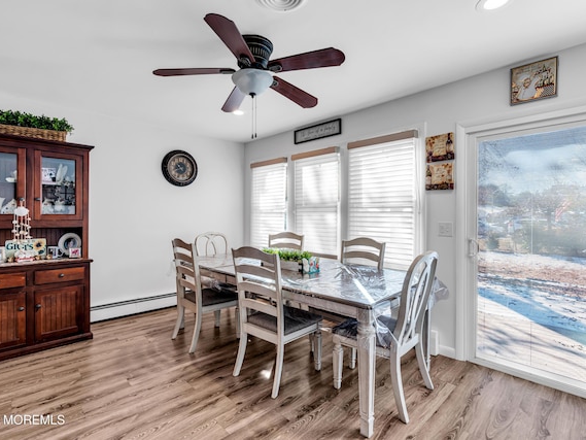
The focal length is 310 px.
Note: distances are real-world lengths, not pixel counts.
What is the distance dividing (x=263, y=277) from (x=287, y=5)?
1689 millimetres

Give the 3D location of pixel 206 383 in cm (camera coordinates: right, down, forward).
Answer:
(-65, 123, 234)

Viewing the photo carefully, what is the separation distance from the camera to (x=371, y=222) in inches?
135

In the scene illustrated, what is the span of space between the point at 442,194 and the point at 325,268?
1258 millimetres

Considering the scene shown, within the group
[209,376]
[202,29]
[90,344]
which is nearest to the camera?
[202,29]

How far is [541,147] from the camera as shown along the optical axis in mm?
2390

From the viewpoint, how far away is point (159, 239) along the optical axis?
4214mm

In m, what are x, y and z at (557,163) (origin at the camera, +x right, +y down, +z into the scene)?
(1.96, -0.42, 2.32)

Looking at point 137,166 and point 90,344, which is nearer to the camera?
point 90,344

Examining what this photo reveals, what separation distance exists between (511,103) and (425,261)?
5.25 feet

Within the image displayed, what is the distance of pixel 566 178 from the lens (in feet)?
7.48

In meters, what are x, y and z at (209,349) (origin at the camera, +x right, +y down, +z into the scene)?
(-0.78, 1.21, 2.90)

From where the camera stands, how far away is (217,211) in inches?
190

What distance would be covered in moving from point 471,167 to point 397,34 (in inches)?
51.6

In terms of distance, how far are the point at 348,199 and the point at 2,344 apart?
3569mm

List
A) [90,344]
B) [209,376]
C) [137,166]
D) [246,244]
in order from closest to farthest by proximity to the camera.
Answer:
[209,376], [90,344], [137,166], [246,244]

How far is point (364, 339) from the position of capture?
1.77m

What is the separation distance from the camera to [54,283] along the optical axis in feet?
9.75

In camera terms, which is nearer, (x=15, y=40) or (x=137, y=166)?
(x=15, y=40)

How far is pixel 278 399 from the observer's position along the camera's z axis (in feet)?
7.05

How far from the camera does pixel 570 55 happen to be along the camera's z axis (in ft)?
7.25

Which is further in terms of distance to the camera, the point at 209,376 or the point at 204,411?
the point at 209,376

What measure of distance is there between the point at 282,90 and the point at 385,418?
89.2 inches
